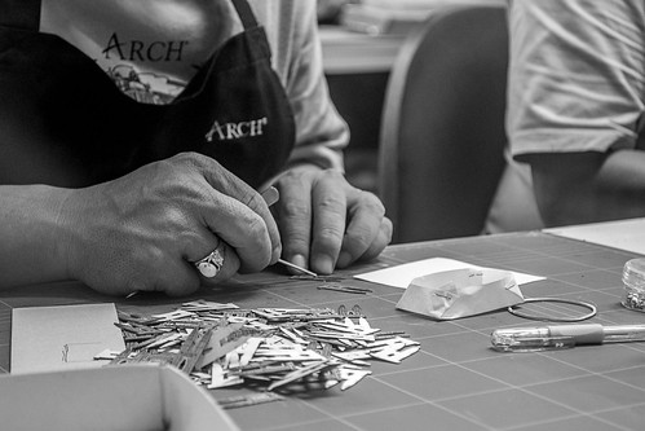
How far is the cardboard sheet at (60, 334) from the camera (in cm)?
92.0
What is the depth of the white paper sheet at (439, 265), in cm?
109.1
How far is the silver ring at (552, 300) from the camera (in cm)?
99.0
